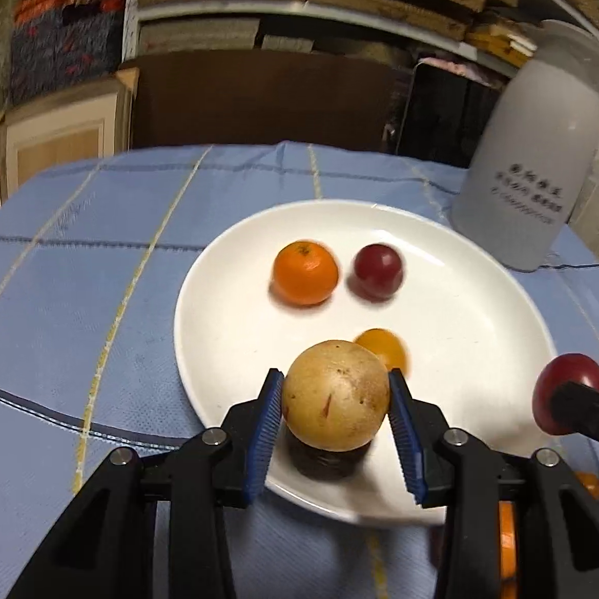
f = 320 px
Input: Which way, left or right in the image, would the tall white thermos jug be shoved if the dark fruit at x=379, y=266 were pushed straight into it?
Output: Right.
Input: If I exchange the positions of the red tomato at x=578, y=368 and the dark fruit at x=379, y=266, which way does the dark fruit at x=379, y=266 travel in this photo, right or left?
Output: Right.
Input: Would the tall white thermos jug need a longer hook than the red tomato at x=578, y=368 to pull it in to the camera?
Output: Yes.
Input: Moving the red tomato at x=578, y=368 and the tall white thermos jug only sideways so that one eclipses the other as seen from the camera, which gets eclipsed, the red tomato at x=578, y=368 or the tall white thermos jug?
Output: The tall white thermos jug.
Input: If you slide a sheet of paper up over the printed photo from its bottom edge, which of the tall white thermos jug or the dark fruit at x=379, y=266 gets hidden first?
Output: The dark fruit.
